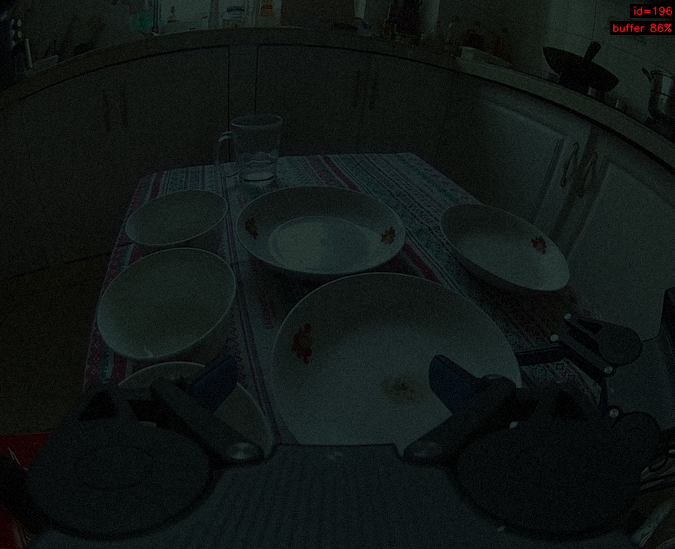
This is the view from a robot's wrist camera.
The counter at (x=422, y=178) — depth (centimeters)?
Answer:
roughly 54.1 cm
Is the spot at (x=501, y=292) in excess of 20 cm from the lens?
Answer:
yes
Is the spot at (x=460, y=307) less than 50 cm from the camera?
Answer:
yes
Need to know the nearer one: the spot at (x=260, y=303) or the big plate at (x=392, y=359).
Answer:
the big plate at (x=392, y=359)
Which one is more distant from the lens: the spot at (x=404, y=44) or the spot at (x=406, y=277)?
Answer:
the spot at (x=404, y=44)
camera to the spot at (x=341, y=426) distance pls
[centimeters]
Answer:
roughly 19.1 cm
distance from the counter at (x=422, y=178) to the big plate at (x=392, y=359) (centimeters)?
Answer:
roughly 41.2 cm
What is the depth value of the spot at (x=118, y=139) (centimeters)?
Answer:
roughly 74.6 cm
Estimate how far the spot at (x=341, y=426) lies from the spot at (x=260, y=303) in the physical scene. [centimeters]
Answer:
roughly 13.5 cm
